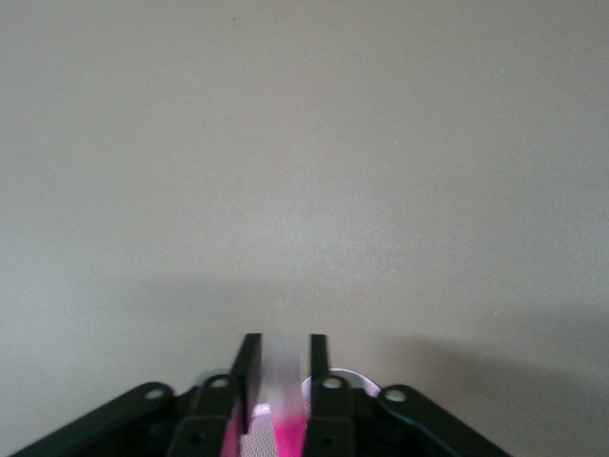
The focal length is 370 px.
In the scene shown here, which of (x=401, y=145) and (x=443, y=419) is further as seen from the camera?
(x=401, y=145)

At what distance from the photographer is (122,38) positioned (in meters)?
0.403

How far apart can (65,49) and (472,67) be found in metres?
0.459

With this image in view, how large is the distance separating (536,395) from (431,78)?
22.2 centimetres

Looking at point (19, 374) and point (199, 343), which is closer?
point (199, 343)

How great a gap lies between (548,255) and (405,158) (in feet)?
0.366

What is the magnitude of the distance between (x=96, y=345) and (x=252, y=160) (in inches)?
9.76

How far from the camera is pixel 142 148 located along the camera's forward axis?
0.374 meters

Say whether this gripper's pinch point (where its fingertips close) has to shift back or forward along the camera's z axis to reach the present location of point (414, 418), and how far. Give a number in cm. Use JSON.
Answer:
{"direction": "back", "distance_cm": 6.5}

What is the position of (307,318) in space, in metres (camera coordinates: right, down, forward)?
(0.000, 0.066, 0.286)

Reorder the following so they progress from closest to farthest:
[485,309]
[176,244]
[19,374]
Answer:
1. [485,309]
2. [176,244]
3. [19,374]

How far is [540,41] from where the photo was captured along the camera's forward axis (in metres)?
0.241

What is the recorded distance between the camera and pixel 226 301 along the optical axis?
316mm

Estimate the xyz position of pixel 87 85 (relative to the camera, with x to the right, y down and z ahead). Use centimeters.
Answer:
(-25.2, -16.9, 41.9)

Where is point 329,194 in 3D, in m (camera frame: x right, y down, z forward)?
(0.017, -0.030, 0.289)

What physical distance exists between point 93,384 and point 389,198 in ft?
1.117

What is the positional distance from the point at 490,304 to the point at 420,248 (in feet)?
0.186

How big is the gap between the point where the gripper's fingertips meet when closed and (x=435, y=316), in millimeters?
129

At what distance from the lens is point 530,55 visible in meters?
0.243

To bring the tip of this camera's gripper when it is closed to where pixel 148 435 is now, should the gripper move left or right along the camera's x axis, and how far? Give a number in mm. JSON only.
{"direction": "left", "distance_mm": 35}

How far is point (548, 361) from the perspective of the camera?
22.2 cm

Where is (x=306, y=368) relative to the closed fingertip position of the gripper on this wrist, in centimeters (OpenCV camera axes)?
(1.0, 4.2, 11.7)

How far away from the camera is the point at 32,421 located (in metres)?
0.395

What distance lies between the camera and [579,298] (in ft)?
0.719

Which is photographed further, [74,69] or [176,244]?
[74,69]

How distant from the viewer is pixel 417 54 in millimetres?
273

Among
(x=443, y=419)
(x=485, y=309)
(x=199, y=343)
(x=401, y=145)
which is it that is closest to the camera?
(x=443, y=419)
